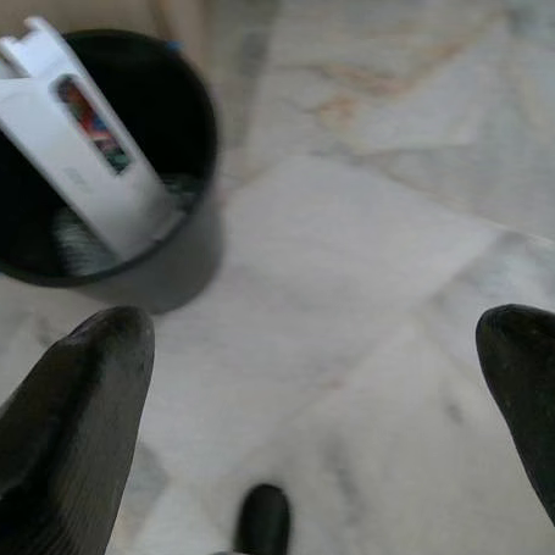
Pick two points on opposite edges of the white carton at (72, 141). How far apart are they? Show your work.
Actual size: about 11.5 cm
Edge pixels: (39, 171), (111, 107)
Size in pixels = sqrt((111 - 39)^2 + (171 - 107)^2) = 96 px
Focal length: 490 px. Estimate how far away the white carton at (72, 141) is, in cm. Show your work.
Depth = focal length * actual size / size in pixels = 490 * 11.5 / 96 = 58.7 cm
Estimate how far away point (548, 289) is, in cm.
71.3
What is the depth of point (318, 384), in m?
0.700
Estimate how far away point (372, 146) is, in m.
0.804
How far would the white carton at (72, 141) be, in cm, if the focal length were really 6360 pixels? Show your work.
Depth = focal length * actual size / size in pixels = 6360 * 11.5 / 96 = 761.9 cm
